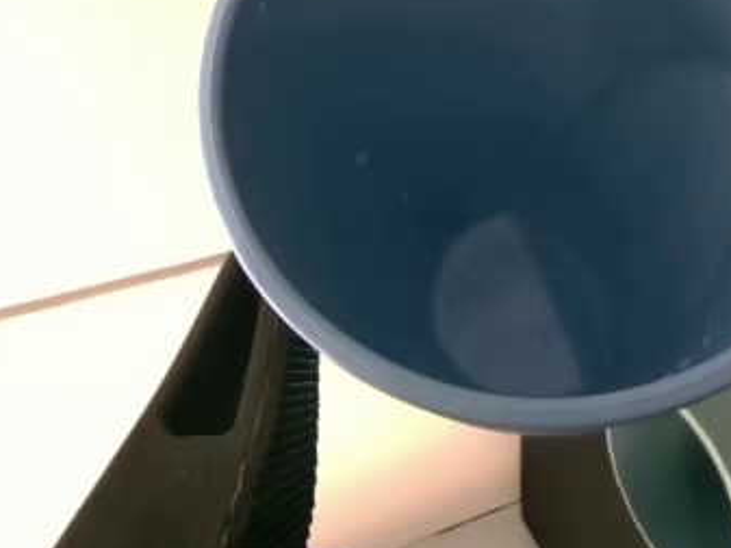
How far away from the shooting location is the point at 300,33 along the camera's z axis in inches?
3.63

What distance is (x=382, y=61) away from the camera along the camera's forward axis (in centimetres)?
10.7

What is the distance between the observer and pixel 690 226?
0.115 m

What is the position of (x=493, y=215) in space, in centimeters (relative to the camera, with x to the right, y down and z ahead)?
(2.8, -1.3, 15.1)

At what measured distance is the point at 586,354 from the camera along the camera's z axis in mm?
138

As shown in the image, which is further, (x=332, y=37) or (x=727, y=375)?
(x=332, y=37)

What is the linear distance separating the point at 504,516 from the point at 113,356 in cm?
45.3

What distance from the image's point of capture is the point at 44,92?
415 mm

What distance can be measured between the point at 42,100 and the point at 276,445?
0.391 m

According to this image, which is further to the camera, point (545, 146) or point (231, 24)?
point (545, 146)

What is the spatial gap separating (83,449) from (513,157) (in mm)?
536

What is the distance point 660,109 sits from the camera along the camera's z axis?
0.111 meters

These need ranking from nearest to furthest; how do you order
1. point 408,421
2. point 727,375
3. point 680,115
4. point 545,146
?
point 727,375 < point 680,115 < point 545,146 < point 408,421

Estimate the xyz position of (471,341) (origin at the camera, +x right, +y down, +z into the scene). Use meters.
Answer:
(0.023, 0.014, 0.146)

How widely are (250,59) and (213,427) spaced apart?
1.74 inches

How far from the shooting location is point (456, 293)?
0.494ft

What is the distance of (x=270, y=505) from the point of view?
0.083 m

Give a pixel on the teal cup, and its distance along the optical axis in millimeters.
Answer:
(706, 503), 241 millimeters
